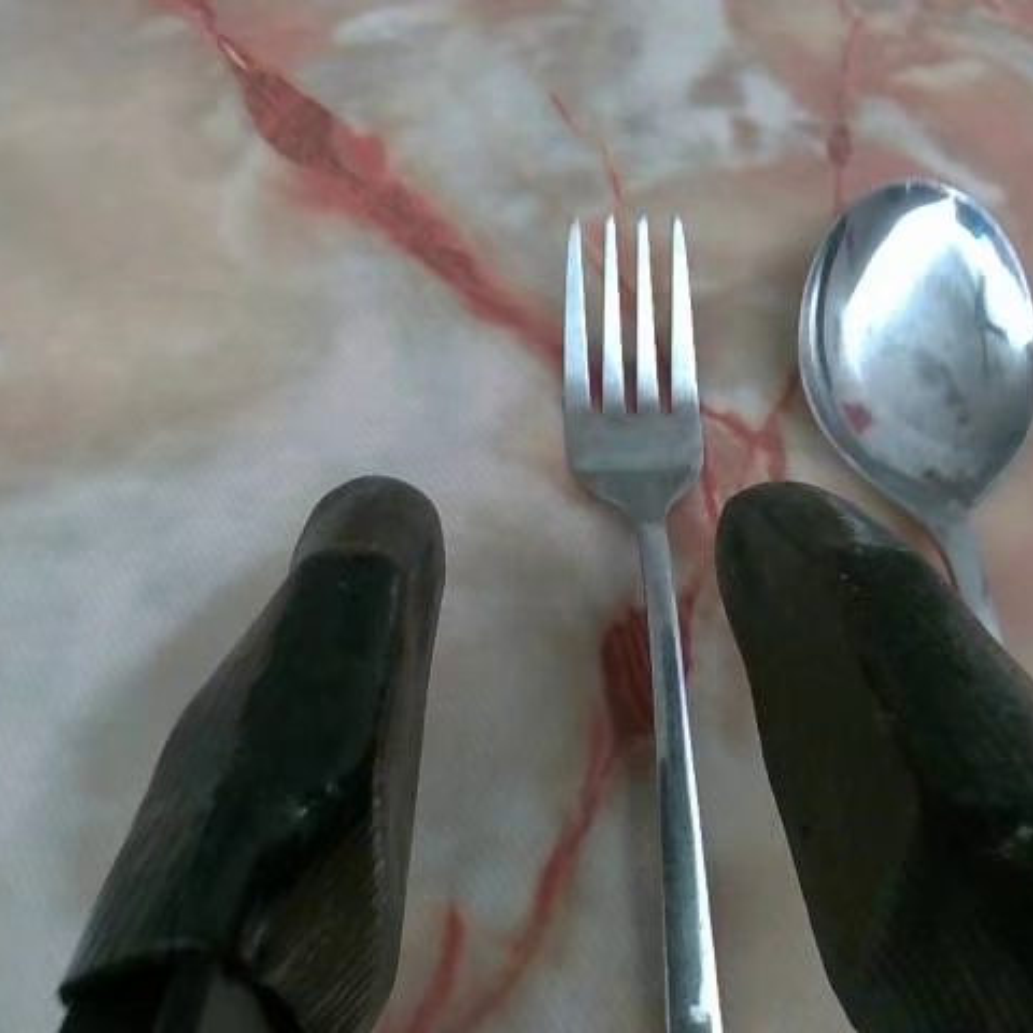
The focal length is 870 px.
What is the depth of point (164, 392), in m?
0.15
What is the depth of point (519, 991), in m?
0.11
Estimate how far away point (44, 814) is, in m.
0.12
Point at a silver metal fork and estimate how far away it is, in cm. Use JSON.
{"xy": [646, 539], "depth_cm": 13.5}
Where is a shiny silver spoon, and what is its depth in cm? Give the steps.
Pixel: (920, 345)
Edges: (803, 381), (1031, 418)
Apparent size = √((1031 - 803)² + (418 - 381)²) = 231 px
Actual size ≈ 3.6 cm
Depth = focal length × actual size / apparent size = 870 × 3.6 / 231 = 13.6 cm
